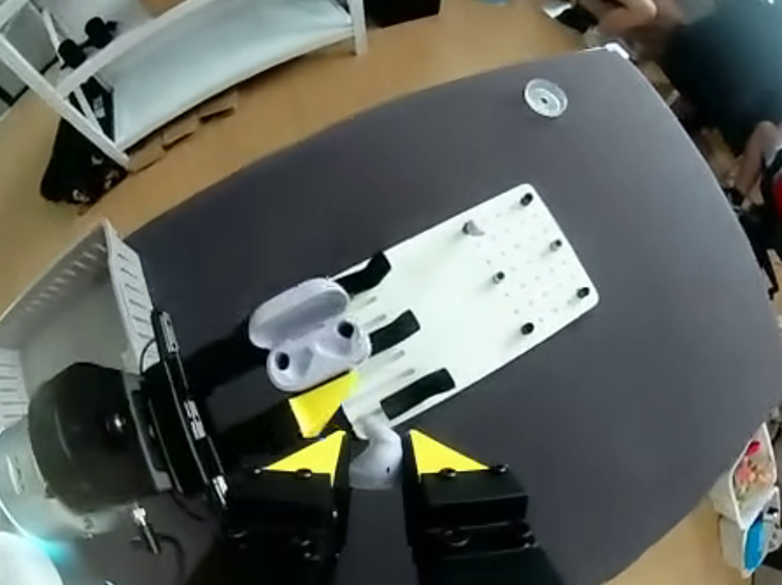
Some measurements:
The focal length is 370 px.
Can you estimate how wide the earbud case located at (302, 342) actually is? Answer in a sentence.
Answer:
The earbud case located at (302, 342) measures 0.042 m across.
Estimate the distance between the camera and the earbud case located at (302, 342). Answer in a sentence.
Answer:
The distance between the lens and the earbud case located at (302, 342) is 0.167 m.
